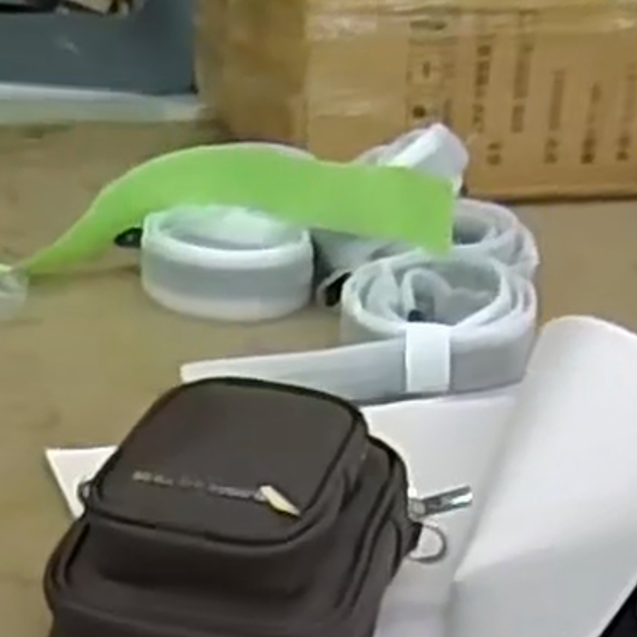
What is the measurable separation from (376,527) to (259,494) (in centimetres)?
6.9

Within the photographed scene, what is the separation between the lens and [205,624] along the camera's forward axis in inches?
18.13

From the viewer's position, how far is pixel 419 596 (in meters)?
0.547

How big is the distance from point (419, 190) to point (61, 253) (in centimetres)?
24.6

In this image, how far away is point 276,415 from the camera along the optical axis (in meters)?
0.539

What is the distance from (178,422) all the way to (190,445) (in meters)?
0.026

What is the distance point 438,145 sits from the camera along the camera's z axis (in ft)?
2.852

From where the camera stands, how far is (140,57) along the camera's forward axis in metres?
1.543

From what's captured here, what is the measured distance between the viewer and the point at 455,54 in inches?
40.83

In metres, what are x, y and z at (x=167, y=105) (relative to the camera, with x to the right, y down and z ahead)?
(-0.154, -0.214, 1.319)

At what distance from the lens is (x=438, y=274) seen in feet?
2.714

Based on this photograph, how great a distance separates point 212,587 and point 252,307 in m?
0.412

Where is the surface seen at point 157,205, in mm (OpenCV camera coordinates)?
(-111, -77, 886)

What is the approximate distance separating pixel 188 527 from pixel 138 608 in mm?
36

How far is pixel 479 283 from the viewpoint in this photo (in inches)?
32.42

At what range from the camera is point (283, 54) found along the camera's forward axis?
105.1 cm

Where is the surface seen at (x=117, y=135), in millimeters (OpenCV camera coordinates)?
(-190, -172, 1223)
